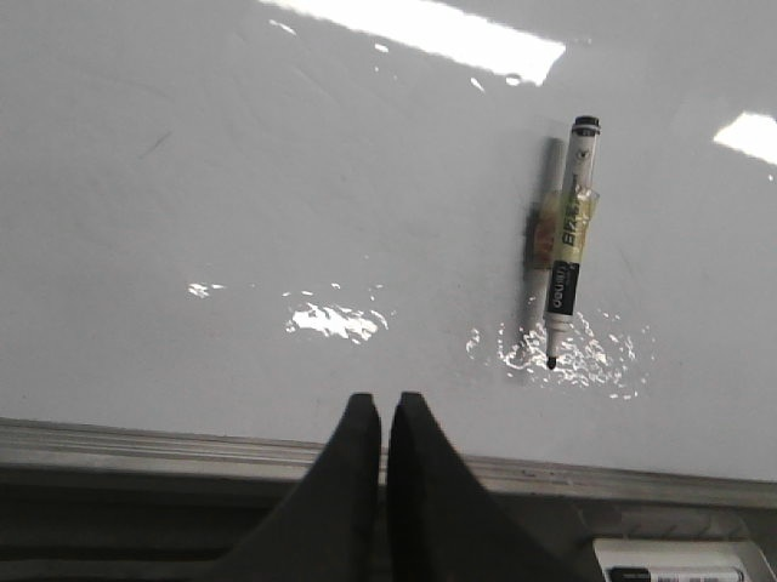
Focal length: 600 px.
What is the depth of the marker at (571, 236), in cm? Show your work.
Real span ~ 13.5 cm
Edge pixels: (551, 369), (590, 116)
Apparent span = sqrt((590 - 551)**2 + (369 - 116)**2) = 256 px
Distance = focal length * real span / apparent span = 600 * 13.5 / 256 = 31.6 cm
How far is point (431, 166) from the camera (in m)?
0.309
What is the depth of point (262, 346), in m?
0.278
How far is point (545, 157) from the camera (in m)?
0.335
